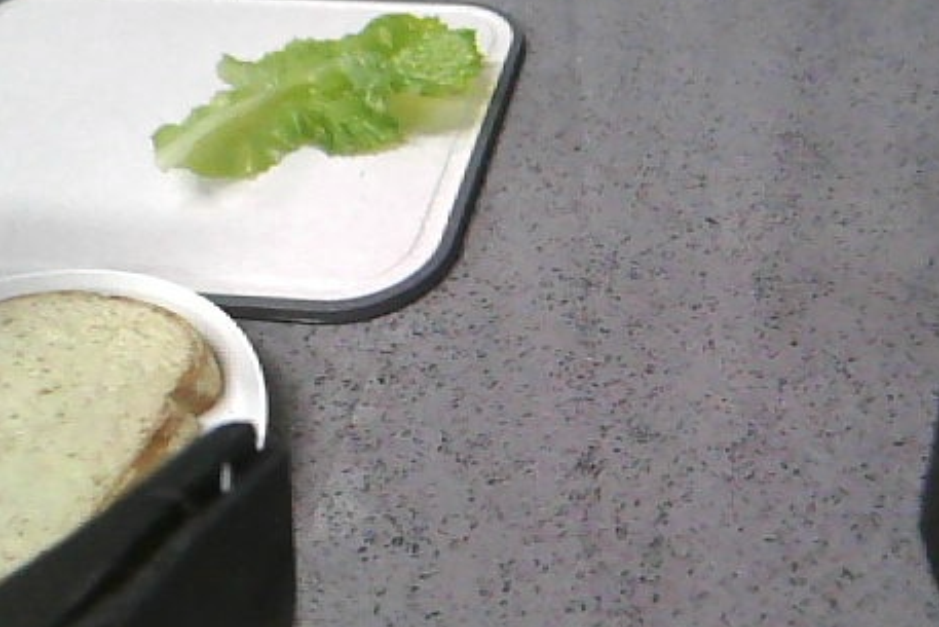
**From the camera's view, to sweep the bread seen at column 64, row 391 away from the gripper, do you sweep to the left?**
Yes

**Which direction, right or left from the camera's perspective, does the lettuce seen at column 333, row 97 travel if someone pushes it directly toward the bread seen at column 64, row 391?**
Left

